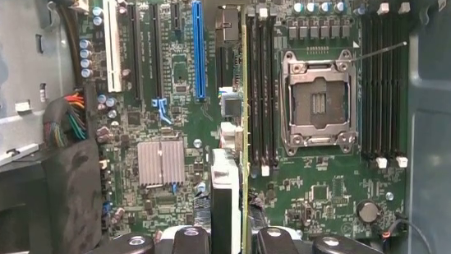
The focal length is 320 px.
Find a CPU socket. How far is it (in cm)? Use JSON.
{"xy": [319, 88], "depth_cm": 31.6}
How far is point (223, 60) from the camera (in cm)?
31.3
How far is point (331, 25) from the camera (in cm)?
31.1
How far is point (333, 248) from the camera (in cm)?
9.6
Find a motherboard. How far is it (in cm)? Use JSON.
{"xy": [328, 174], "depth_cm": 32.7}
